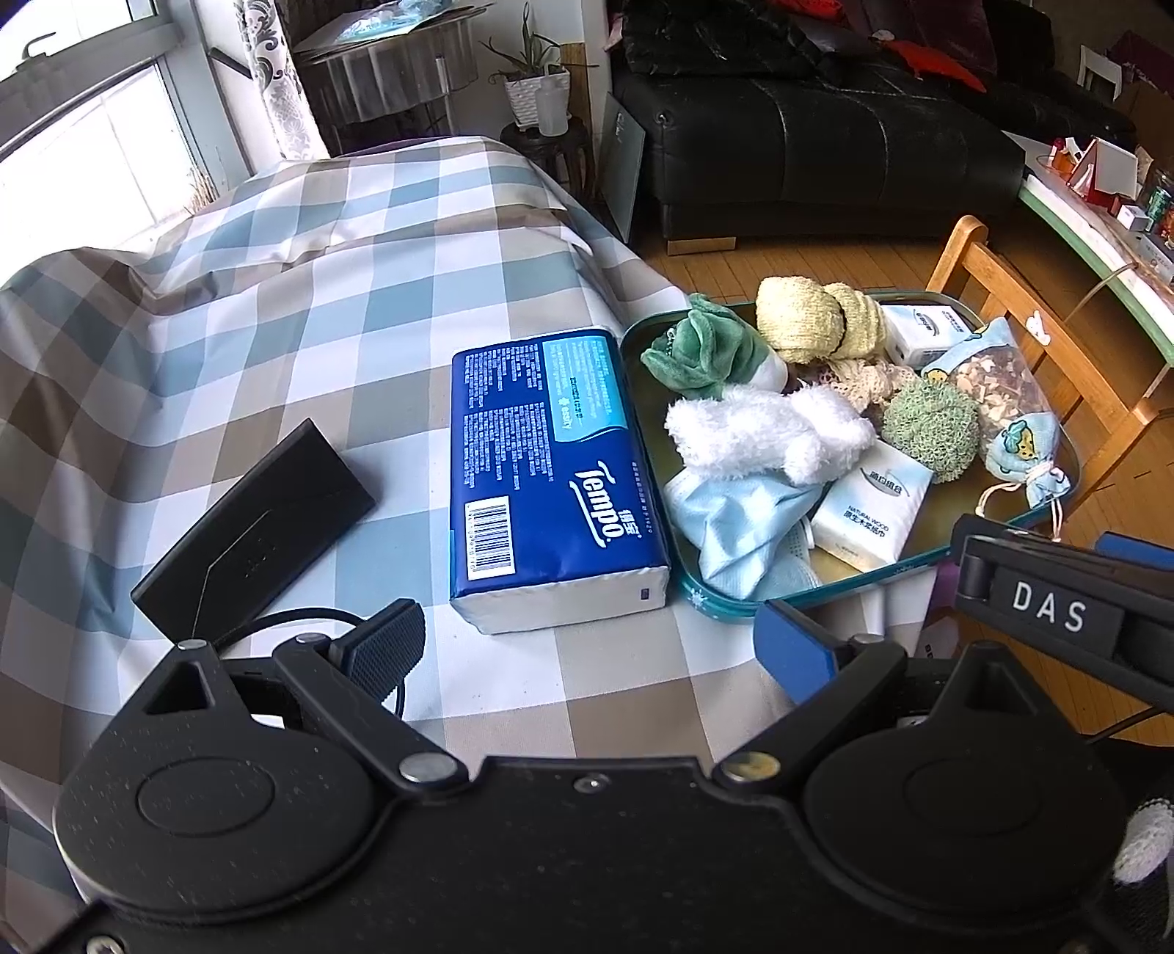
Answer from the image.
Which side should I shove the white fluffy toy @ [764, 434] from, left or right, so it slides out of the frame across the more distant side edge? right
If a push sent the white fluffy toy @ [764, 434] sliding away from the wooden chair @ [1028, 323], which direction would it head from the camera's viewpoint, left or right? left
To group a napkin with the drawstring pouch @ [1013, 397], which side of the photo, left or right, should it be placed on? right
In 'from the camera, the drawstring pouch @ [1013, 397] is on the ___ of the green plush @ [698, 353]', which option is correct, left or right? right
